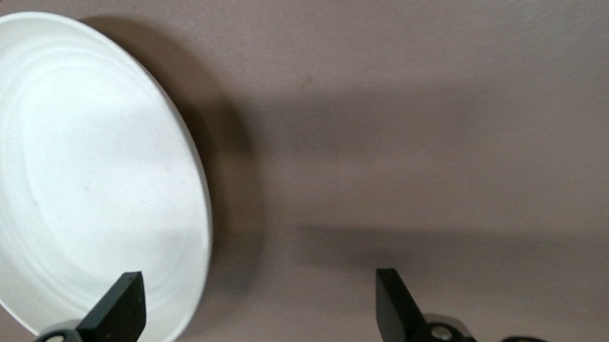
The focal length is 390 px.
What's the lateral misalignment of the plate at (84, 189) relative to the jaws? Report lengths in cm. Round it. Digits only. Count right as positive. -11
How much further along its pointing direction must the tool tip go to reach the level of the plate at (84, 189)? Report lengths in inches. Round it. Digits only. 3
